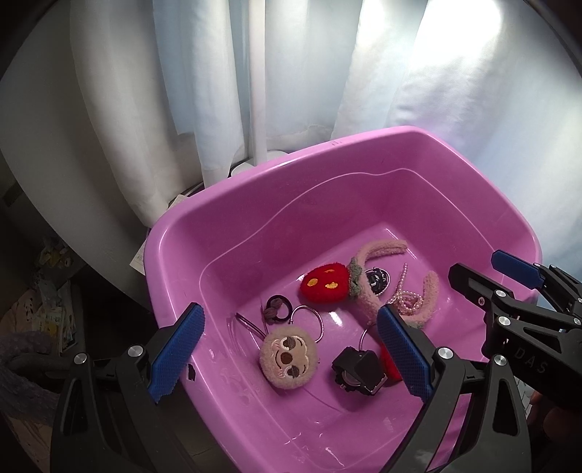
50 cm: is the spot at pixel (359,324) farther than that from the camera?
No.

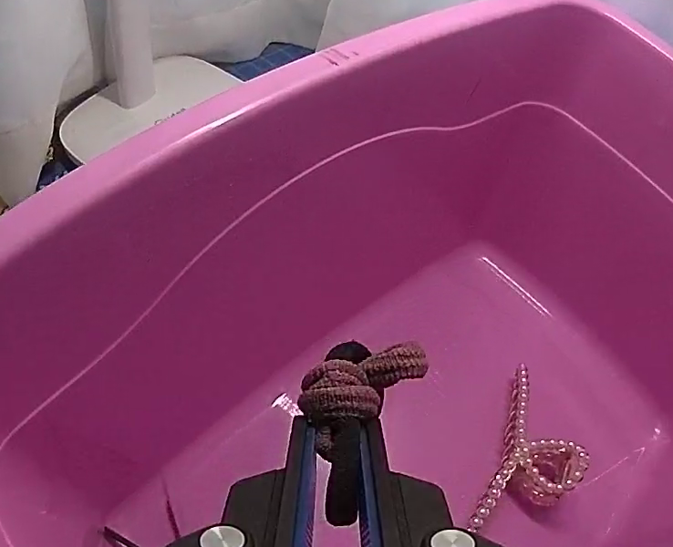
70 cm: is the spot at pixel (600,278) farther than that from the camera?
No.

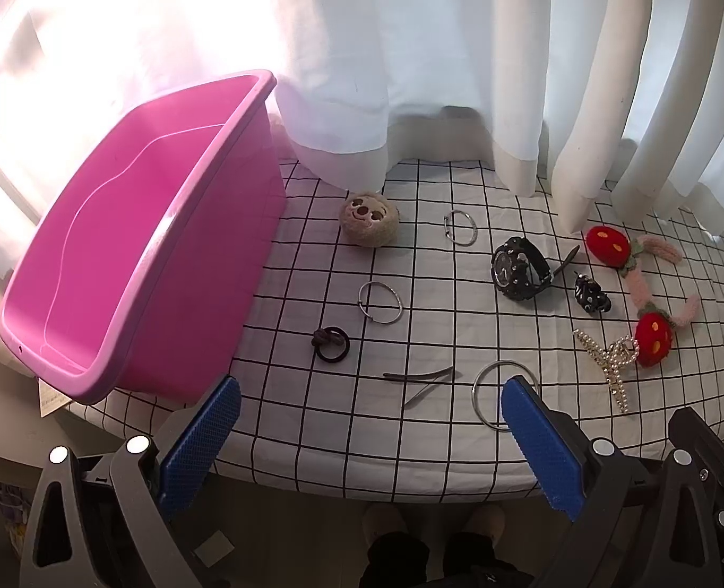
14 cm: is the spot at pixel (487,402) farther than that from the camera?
Yes.

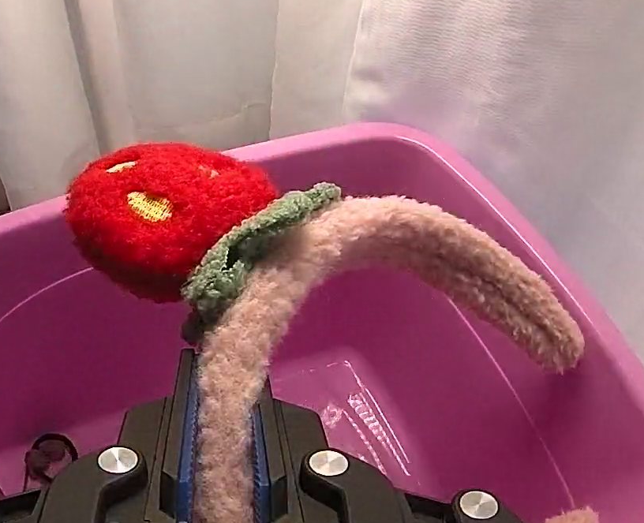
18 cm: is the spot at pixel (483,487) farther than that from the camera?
Yes.

